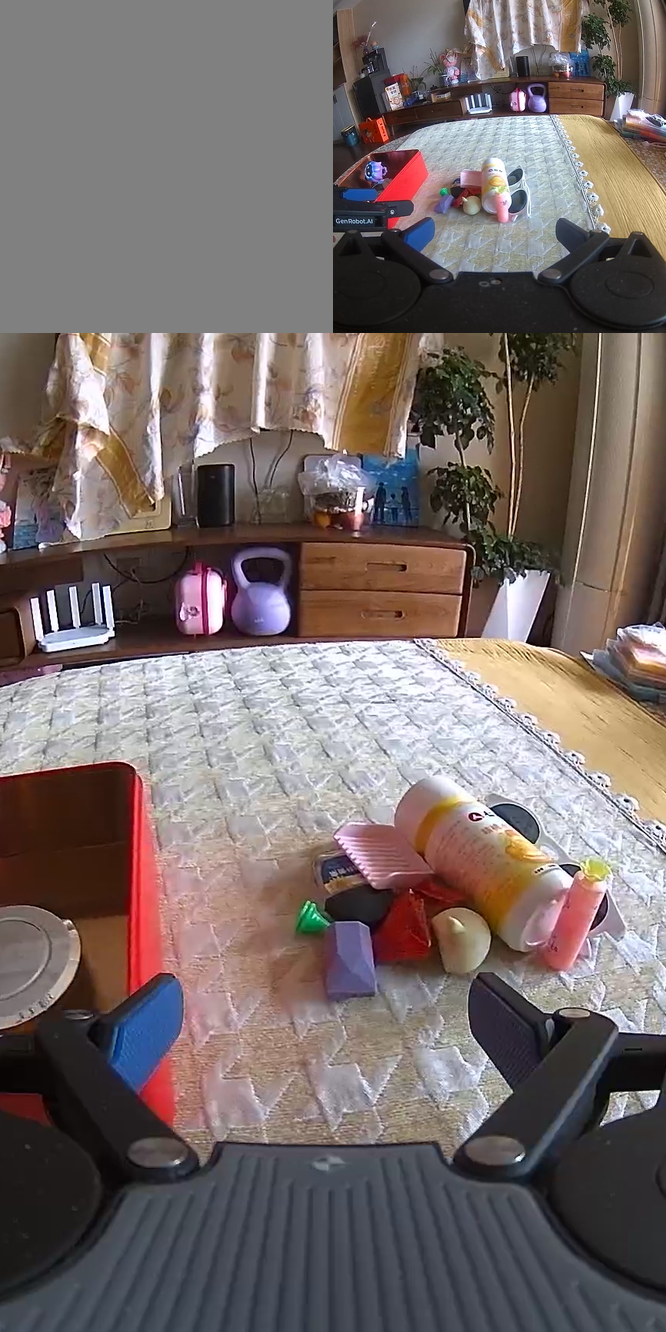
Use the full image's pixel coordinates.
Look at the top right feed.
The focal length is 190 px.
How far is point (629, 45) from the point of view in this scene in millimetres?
1173

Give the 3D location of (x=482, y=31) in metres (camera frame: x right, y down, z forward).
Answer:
(-0.161, -1.317, 1.508)

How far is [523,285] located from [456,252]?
21.3cm

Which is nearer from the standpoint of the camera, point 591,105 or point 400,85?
point 591,105

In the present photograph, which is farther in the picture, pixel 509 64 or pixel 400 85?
pixel 400 85

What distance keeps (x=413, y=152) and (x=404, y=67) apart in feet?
7.437

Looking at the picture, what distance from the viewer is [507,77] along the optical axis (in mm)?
1758

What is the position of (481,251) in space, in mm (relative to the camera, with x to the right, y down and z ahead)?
(-24, 113, 237)

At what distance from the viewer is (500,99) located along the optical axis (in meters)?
1.975

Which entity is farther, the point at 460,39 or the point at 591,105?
the point at 460,39

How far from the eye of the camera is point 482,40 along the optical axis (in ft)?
5.044

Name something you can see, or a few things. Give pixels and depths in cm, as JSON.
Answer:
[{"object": "blue-purple spiky toy", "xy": [375, 171], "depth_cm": 37.5}, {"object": "white-yellow bottle", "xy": [495, 184], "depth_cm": 28.4}, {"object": "red tin box", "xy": [408, 177], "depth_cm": 34.1}, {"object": "yellow table runner", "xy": [616, 179], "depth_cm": 32.4}, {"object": "pink tube", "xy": [502, 208], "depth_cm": 26.2}]

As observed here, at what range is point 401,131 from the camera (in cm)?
224.4

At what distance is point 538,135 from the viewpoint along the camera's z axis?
20.29 inches

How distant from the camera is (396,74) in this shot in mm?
2064

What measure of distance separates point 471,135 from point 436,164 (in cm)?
16.6

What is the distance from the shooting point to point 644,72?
3.850 ft

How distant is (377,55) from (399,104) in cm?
83.6
